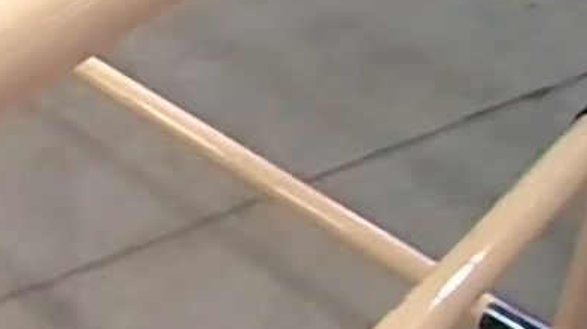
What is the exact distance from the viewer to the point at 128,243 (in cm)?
133.4

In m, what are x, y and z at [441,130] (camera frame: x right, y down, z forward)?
(0.217, -0.051, 1.617)

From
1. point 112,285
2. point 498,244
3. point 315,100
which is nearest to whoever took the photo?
point 498,244

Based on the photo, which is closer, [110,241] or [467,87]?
[110,241]

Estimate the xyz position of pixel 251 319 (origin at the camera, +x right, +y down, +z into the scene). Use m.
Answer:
(-0.050, 0.181, 1.284)

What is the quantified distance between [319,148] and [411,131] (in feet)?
0.586

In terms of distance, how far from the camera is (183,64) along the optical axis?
158.9cm

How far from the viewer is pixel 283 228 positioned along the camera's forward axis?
50.14 inches

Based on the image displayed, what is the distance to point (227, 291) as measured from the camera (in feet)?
4.337

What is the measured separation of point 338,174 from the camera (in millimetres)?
1541

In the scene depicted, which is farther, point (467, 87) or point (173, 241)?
point (467, 87)

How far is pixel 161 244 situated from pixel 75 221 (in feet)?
0.449

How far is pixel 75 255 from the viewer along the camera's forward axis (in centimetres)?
129.0

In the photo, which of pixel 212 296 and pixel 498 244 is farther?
pixel 212 296

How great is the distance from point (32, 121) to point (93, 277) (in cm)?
21.1

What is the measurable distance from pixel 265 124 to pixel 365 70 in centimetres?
22.7

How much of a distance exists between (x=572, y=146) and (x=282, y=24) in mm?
1252

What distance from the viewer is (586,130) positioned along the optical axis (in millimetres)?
700

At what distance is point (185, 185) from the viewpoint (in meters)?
1.455

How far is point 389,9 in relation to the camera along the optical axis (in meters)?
1.855

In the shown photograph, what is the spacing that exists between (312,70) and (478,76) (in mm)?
270

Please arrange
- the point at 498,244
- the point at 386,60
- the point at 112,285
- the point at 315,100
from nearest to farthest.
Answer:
the point at 498,244, the point at 112,285, the point at 315,100, the point at 386,60

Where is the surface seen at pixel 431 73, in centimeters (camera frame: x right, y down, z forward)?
(21.0, -13.9, 168.2)
